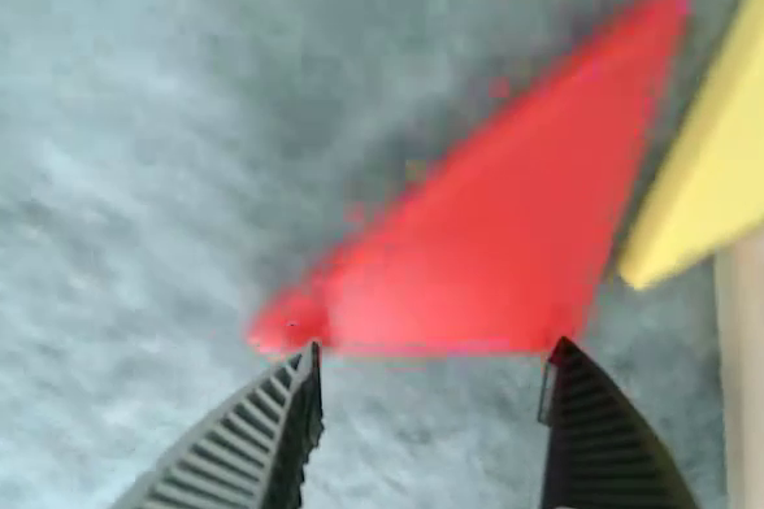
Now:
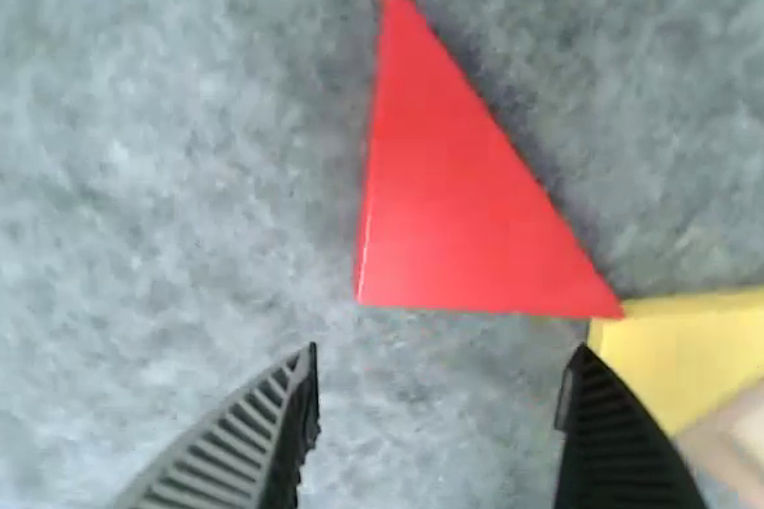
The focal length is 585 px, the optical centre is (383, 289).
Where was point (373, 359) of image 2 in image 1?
[369, 397]
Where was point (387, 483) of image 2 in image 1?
out of view
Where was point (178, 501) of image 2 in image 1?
on the gripper
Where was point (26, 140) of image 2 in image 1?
out of view
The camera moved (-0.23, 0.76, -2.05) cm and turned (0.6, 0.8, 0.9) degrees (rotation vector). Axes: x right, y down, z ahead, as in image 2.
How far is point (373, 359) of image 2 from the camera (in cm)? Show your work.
Same point in image 1: (369, 397)
Lens distortion: small
Without the rotation = (369, 397) rotated by (-0.6, -0.8, -0.9) degrees = (363, 404)
Disparity in y = 404 - 359 = 45 px
Pixels from centre = 404 - 289 = 115 px
Depth = (focal length × move down - pixels from centre × move ahead) / disparity = (585 × 0.76 - 115 × (-2.05)) / 45 = (444.6 - (-235.75)) / 45 = 680.35 / 45 = 15.1 cm
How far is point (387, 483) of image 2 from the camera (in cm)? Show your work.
Same point in image 1: out of view, so can't triangulate
Estimated depth ≈ 18.1 cm
